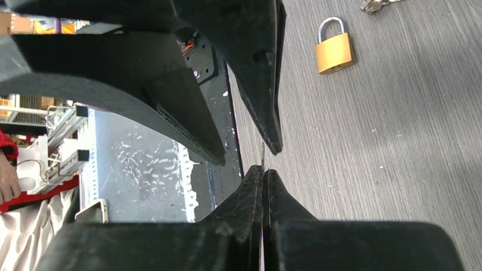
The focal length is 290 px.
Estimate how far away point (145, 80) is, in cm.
11.6
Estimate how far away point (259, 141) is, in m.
0.358
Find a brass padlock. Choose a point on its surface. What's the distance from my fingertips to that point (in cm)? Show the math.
Where the fingertips would meet: pixel (264, 173), depth ~ 14.9 cm
Brass padlock: pixel (334, 56), depth ~ 28.5 cm
Ahead = object depth - fingertip depth = 28.5 - 14.9 = 13.6 cm
Right of the fingertips ~ 6.6 cm
Down from the fingertips ~ -10.0 cm
Straight-line distance = sqrt(ahead**2 + right**2 + down**2) = sqrt(13.6**2 + 6.6**2 + (-10.0)**2) = 18.1 cm
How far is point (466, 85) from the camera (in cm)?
22.4
